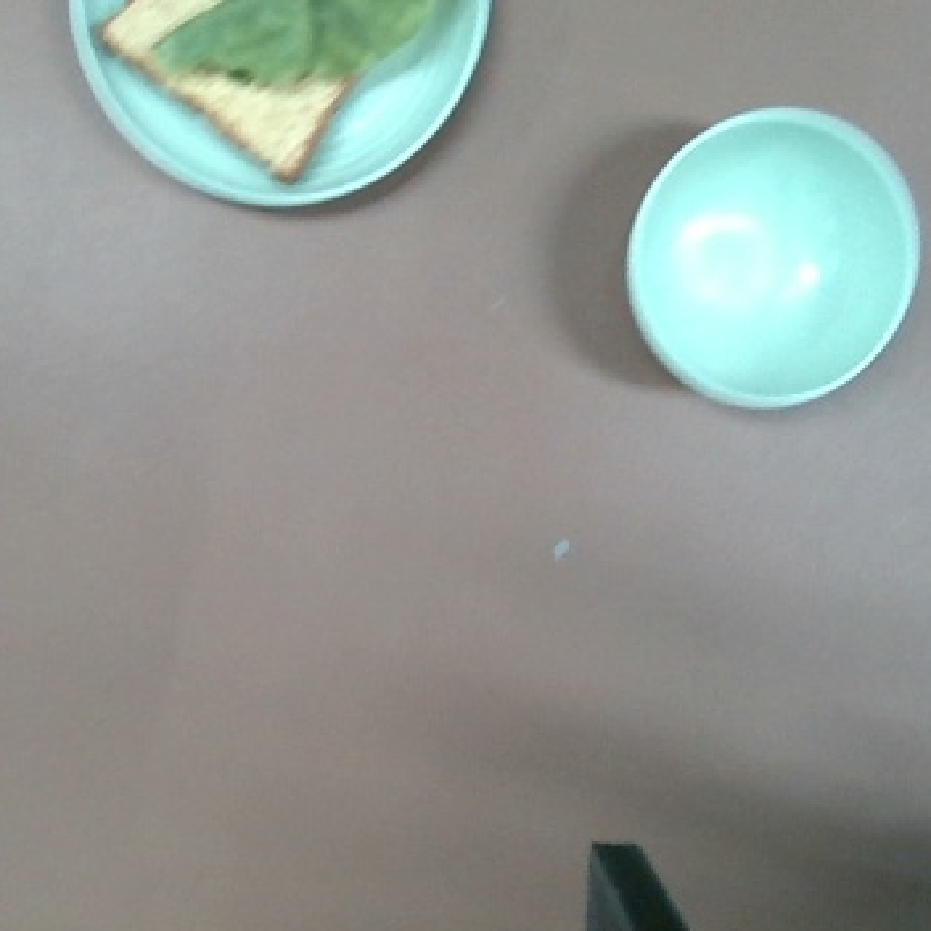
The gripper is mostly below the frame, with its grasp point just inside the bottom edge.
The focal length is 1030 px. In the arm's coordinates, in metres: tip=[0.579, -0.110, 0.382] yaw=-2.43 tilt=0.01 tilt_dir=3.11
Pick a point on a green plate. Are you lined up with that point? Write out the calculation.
Green plate: at (411, 91)
Where the gripper would land: (326, 558)
Offset right in the image ≈ 0.046 m
Offset up in the image ≈ 0.235 m
Image right, in the arm's axes = (cos(yaw), sin(yaw)) = (cos(-2.43), sin(-2.43)) = (-0.757, -0.653)
Image up, in the arm's axes = (-sin(yaw), cos(yaw)) = (0.653, -0.757)
Move = offset right × image right + offset up × image up = 0.046 × (-0.757, -0.653) + 0.235 × (0.653, -0.757) = (0.119, -0.208) m
Goal = tip + move = (0.579, -0.110) + (0.119, -0.208) = (0.698, -0.318) m
Distance to move = √(0.119² + (-0.208)²) = 0.240 m
Lined up (within 0.02 m)? 0.240 ≥ 0.02, so no
